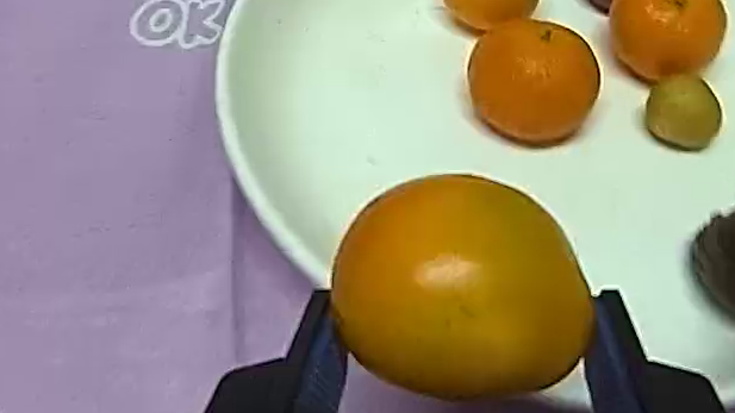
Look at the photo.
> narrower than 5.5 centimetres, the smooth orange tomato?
Yes.
